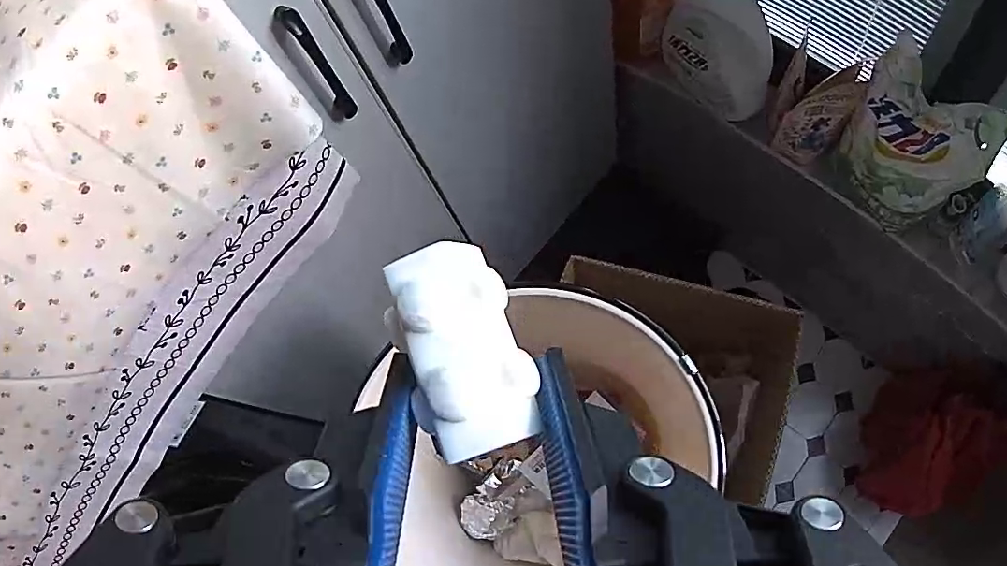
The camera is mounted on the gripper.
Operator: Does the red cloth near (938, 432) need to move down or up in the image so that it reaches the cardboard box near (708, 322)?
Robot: Up.
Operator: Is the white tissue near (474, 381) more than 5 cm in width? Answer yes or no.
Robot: No.
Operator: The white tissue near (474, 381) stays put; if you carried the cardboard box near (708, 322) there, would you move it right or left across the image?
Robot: Left.
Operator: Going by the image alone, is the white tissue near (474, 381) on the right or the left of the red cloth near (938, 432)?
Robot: Left.
